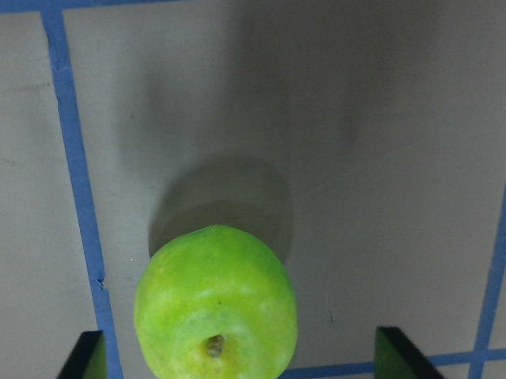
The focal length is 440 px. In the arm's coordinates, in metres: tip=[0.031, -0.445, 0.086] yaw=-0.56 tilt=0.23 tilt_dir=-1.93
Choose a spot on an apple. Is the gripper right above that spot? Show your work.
Apple: at (216, 326)
Going straight down, the gripper lands at: (228, 285)
Error right in the image ≈ -0.006 m
Error up in the image ≈ -0.017 m
Image right, in the arm's axes = (cos(yaw), sin(yaw)) = (cos(-0.56), sin(-0.56)) = (0.847, -0.531)
Image up, in the arm's axes = (-sin(yaw), cos(yaw)) = (0.531, 0.847)
Move = error right × image right + error up × image up = -0.006 × (0.847, -0.531) + (-0.017) × (0.531, 0.847) = (-0.014, -0.011) m
Target = tip + move = (0.031, -0.445) + (-0.014, -0.011) = (0.017, -0.456) m
Length of the move = √((-0.014)² + (-0.011)²) = 0.018 m
Lined up (within 0.02 m)? 0.018 < 0.02, so yes
